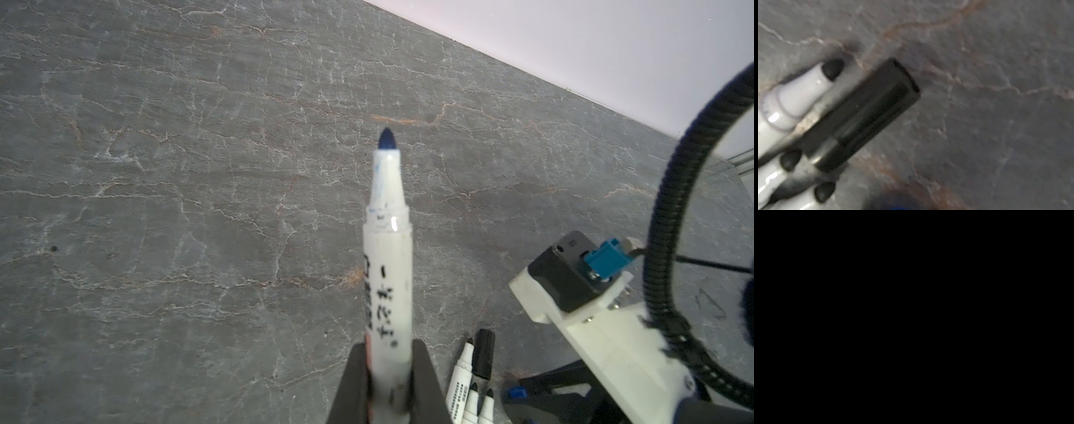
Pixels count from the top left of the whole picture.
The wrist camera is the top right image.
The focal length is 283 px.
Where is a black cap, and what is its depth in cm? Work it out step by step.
Pixel: (863, 115)
Opposite edges: (839, 102), (871, 139)
Apparent size = sqrt((871 - 839)^2 + (139 - 102)^2) = 49 px
Real size ≈ 1.3 cm
Distance from the camera = focal length * real size / apparent size = 283 * 1.3 / 49 = 7.5 cm
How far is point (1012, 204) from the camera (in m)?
0.09
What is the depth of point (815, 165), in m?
0.08
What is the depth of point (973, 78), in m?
0.08
